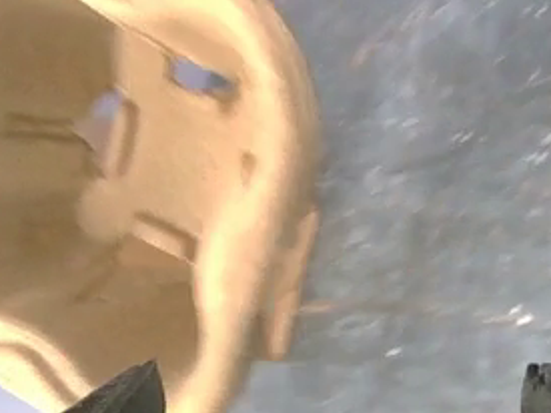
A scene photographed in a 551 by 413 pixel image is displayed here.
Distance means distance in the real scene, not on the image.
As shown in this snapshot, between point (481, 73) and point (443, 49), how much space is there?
41mm

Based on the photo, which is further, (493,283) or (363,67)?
(363,67)

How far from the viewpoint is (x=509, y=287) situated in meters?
0.427

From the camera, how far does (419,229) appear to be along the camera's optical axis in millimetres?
501

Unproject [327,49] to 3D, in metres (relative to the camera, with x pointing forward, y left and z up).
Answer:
(0.629, -0.039, 0.111)

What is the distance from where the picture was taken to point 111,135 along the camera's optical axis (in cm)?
22.6

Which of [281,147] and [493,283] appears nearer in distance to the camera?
[281,147]

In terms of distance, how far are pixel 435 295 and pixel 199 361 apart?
31.8cm

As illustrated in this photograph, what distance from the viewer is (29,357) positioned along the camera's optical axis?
0.658ft

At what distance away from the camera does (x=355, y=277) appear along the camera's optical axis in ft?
1.823

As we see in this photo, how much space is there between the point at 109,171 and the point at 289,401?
41.3 centimetres

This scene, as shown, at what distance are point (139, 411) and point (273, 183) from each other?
51 millimetres

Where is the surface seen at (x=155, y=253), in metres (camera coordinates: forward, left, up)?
(0.222, 0.030, -0.012)

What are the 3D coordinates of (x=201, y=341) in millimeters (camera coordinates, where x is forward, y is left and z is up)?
(179, 15, -28)

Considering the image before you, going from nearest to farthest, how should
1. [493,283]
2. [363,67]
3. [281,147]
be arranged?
[281,147] < [493,283] < [363,67]

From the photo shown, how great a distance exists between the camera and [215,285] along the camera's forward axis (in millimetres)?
172

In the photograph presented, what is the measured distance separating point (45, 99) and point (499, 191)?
11.16 inches

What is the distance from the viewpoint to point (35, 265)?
0.222 metres

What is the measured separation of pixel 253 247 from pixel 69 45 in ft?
0.264

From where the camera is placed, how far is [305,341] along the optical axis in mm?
601

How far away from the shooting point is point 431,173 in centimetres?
49.8

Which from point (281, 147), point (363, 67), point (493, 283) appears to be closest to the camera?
point (281, 147)
